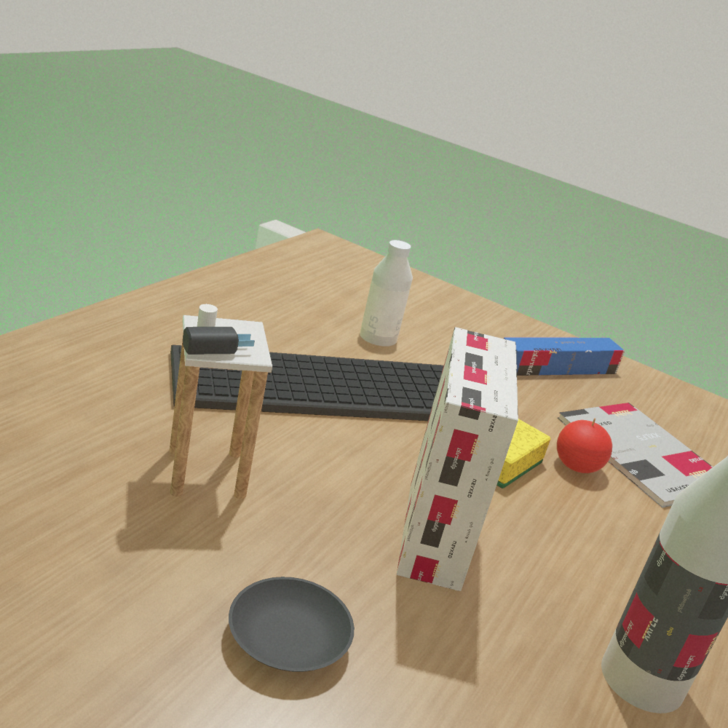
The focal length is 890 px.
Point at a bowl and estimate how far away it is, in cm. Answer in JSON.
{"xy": [291, 624], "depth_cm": 77.2}
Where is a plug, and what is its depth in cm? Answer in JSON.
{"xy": [214, 340], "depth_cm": 82.4}
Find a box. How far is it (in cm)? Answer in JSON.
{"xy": [460, 459], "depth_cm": 79.3}
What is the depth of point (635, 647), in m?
0.760
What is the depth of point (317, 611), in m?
0.788
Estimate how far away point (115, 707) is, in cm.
66.8
